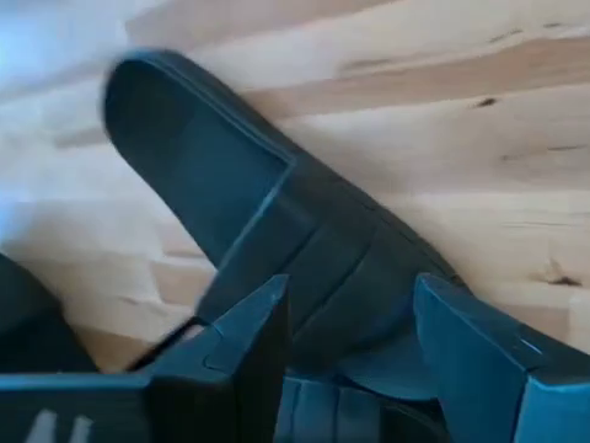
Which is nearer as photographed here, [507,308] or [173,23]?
[507,308]

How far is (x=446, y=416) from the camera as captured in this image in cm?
8.5

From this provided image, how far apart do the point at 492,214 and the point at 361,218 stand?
2.43 inches

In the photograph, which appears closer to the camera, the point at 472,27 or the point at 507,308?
the point at 472,27

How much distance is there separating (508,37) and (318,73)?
3.47 inches

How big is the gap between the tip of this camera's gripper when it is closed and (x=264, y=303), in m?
0.033

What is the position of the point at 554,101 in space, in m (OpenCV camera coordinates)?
(0.107, -0.049, 0.156)

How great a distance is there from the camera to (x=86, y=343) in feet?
1.422

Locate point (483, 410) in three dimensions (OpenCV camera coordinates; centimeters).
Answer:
(3.4, 3.4, 6.9)

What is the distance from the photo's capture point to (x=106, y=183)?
322 millimetres

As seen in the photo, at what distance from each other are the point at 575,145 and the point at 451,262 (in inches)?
3.05

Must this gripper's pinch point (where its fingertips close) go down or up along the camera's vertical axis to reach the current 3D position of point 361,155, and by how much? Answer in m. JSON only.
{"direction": "up", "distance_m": 0.053}

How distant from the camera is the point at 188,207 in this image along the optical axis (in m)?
0.255

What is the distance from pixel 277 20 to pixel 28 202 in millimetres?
319

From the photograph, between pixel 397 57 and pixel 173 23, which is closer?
pixel 397 57

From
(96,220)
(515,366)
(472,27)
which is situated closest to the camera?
(515,366)

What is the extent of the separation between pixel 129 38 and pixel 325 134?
5.77 inches

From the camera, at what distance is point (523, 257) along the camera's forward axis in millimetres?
183

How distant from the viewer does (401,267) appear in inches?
7.44

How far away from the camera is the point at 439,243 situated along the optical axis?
0.202 meters

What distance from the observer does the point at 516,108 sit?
16.4 centimetres

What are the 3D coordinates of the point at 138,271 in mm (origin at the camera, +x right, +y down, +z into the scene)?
(-131, 42, 342)

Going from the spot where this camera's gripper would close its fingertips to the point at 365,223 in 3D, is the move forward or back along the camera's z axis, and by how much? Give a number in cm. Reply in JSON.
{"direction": "forward", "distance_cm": 8.4}

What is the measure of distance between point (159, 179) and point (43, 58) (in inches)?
5.78

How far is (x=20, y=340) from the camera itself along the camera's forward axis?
1.265 feet

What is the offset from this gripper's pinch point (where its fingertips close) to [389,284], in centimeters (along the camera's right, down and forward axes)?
(2.8, 1.2, 8.1)

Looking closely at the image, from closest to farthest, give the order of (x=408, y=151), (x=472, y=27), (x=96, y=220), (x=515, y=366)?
1. (x=515, y=366)
2. (x=472, y=27)
3. (x=408, y=151)
4. (x=96, y=220)
